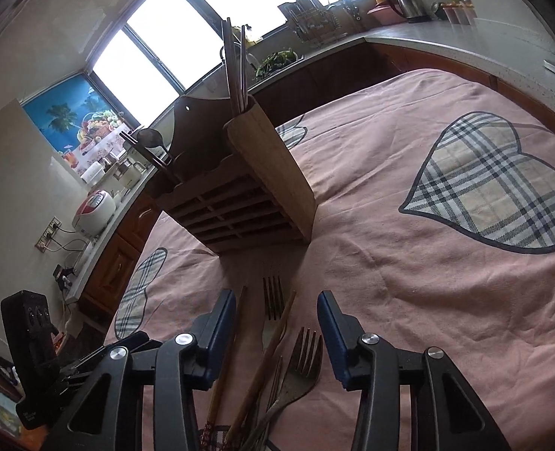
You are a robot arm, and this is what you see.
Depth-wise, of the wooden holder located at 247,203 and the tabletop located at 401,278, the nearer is the tabletop.
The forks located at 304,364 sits 146 mm from the camera.
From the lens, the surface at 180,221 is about 262 mm away.
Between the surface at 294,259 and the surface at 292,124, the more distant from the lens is the surface at 292,124.
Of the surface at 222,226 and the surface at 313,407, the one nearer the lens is the surface at 313,407.
